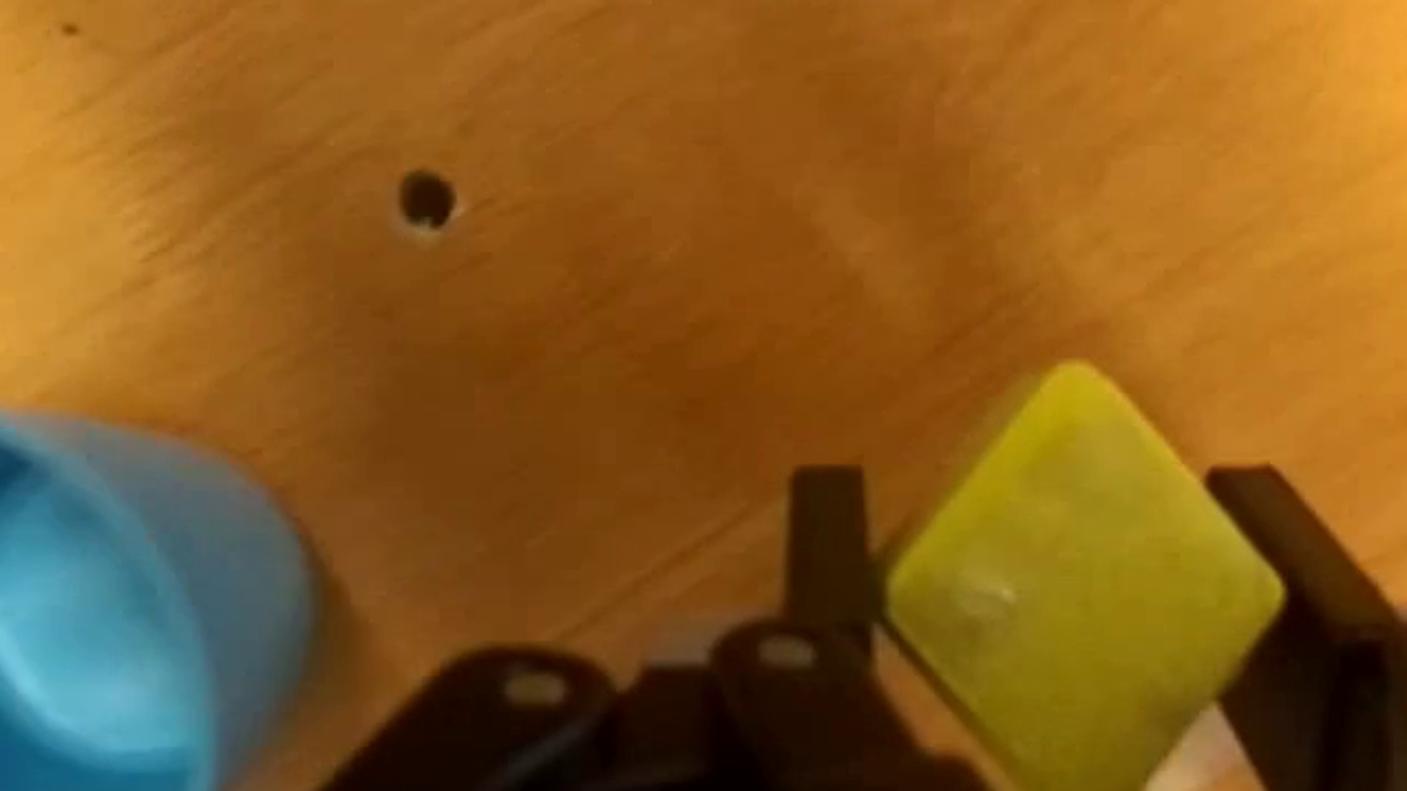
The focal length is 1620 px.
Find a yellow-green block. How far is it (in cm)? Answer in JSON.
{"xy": [1085, 597], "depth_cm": 15.1}
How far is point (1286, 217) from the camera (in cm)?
25.5
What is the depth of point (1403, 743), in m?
0.121
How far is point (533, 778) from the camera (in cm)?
10.8
